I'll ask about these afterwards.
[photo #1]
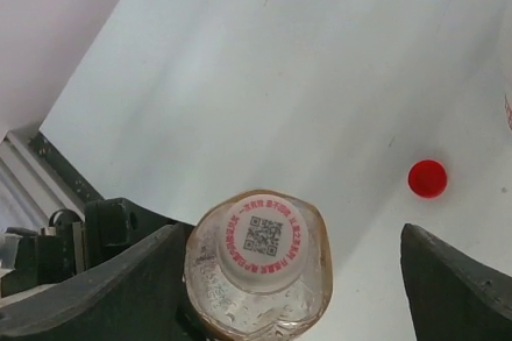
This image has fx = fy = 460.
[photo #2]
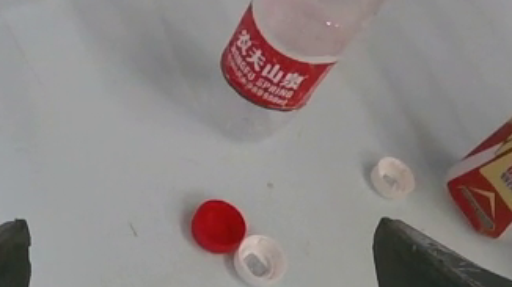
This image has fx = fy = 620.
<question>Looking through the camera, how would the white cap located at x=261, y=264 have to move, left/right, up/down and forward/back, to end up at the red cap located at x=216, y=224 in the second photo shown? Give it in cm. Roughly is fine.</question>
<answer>left by 3cm, up by 2cm, back by 0cm</answer>
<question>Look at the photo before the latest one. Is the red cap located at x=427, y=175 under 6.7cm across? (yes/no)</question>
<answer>yes</answer>
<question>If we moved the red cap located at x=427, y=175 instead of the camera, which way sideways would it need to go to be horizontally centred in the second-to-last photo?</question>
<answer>left</answer>
